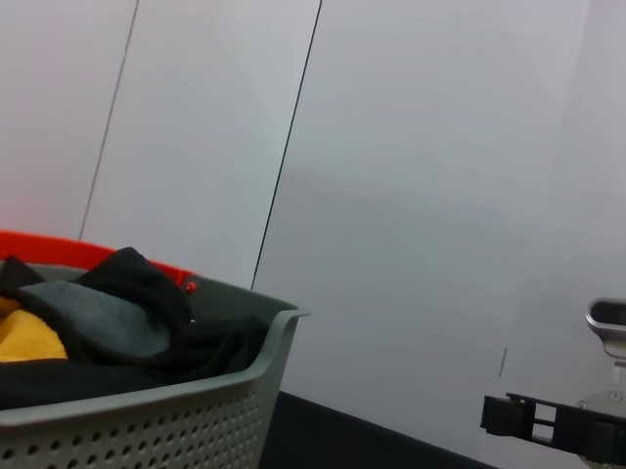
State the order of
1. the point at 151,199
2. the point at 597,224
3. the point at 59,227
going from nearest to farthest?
the point at 59,227 < the point at 151,199 < the point at 597,224

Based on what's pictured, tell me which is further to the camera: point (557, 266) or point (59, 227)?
point (557, 266)

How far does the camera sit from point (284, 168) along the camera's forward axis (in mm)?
957

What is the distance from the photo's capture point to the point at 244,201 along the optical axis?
0.861 metres

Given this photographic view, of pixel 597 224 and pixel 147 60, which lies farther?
pixel 597 224

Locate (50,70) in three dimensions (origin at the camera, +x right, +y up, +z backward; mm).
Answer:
(-217, 141, -510)

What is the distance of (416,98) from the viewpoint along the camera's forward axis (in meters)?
0.917

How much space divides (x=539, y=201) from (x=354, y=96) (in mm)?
320

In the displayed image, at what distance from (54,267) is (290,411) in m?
0.465

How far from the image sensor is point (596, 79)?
855 mm

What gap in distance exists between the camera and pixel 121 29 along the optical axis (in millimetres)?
575

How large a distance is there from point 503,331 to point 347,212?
28.6cm

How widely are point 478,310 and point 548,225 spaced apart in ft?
0.509

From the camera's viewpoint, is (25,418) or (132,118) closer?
(25,418)

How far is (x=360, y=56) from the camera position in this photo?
37.16 inches

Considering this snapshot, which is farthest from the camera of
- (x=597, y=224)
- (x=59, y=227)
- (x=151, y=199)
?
(x=597, y=224)

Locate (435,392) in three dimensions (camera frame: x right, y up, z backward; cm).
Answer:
(18.7, -22.5, -86.7)

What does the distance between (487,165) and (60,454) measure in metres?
0.767

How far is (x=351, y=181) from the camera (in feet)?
3.046

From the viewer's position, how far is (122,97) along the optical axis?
59.6 cm

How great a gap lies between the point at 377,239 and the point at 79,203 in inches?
18.50

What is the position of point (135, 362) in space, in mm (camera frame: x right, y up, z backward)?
(-91, -67, -319)

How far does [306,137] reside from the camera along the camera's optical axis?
3.122ft
